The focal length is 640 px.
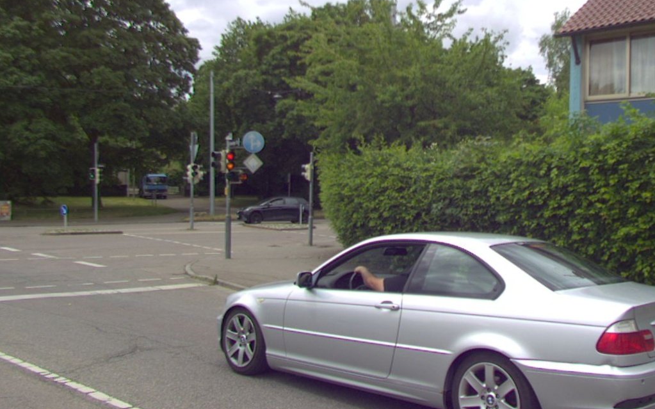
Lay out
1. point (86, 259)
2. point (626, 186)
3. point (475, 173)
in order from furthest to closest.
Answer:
point (86, 259)
point (475, 173)
point (626, 186)

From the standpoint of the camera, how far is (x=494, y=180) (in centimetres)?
1079

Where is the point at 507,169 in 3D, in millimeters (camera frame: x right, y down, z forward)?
(3136, -594, 10799)

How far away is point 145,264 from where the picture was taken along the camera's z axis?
52.2ft

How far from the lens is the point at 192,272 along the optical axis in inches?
555

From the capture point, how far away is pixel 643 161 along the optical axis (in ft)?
28.6

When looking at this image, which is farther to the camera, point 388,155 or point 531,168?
point 388,155

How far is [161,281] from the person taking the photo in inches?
492

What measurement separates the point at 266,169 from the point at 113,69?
18.1m

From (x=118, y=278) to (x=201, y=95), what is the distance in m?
46.9

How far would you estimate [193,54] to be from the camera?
45.1m

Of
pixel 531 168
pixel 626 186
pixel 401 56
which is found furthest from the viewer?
pixel 401 56

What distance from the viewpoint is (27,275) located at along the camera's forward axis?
1276 centimetres

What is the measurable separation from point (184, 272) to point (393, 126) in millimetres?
7245

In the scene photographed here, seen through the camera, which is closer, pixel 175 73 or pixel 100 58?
pixel 100 58

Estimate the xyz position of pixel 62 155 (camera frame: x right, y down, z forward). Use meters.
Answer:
(-18.48, -3.43, 47.48)

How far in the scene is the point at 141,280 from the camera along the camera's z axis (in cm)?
1263

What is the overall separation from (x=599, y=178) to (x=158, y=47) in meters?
38.0

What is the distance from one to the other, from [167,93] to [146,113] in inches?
123

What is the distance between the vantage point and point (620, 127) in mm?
9145

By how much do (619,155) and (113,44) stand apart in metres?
36.1

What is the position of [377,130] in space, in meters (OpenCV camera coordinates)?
(1.21, -1.72, 15.05)
